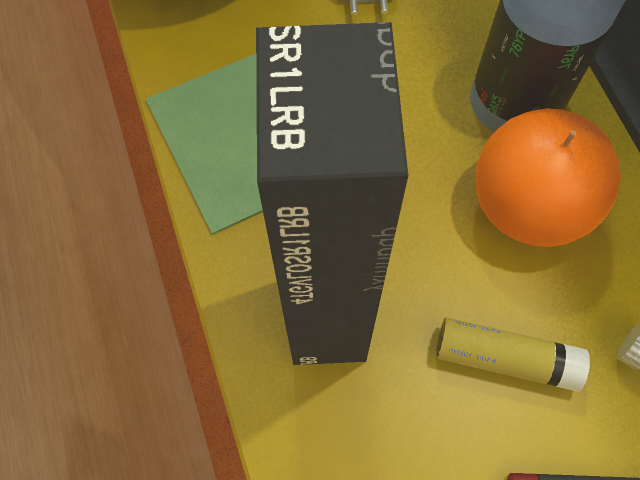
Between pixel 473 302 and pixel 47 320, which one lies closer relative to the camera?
pixel 473 302

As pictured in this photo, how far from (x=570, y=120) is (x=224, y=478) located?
877 millimetres

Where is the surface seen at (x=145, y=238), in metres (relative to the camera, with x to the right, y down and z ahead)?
(-0.294, -0.003, 1.132)

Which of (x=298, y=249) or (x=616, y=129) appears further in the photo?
(x=616, y=129)

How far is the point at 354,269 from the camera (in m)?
0.22

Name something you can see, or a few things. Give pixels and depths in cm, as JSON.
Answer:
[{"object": "battery", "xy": [513, 354], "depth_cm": 32.1}]

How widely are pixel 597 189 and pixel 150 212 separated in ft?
3.33

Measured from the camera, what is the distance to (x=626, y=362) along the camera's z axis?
329mm

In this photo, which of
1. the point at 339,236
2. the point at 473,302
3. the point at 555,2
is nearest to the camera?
the point at 339,236

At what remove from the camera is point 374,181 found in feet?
0.54

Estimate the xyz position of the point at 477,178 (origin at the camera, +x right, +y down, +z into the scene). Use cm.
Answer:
(8.1, -3.2, 34.5)

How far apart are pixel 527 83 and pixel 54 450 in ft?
1.10

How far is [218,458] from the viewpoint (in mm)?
1053

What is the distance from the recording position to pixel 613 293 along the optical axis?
354mm

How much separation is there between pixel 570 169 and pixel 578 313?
83mm

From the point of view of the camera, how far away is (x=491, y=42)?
0.35 m

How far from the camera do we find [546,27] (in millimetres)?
311

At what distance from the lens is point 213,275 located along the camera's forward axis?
361 mm
